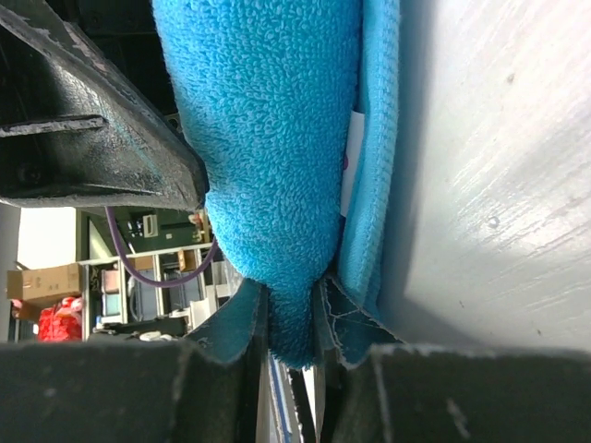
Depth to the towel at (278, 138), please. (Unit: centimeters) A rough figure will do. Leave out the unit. 10
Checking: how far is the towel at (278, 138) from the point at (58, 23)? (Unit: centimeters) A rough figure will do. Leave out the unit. 7
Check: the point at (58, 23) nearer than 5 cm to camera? no
